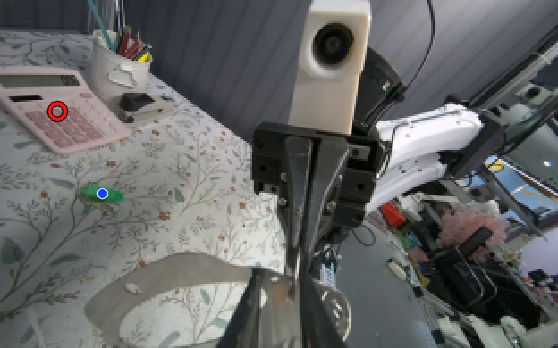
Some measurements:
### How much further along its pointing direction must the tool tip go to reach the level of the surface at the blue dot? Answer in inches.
7.6 inches ahead.

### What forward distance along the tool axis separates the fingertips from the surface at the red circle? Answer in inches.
10.7 inches or so.

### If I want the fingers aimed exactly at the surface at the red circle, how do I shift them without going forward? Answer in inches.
Shift 14.0 inches left and 1.2 inches up.

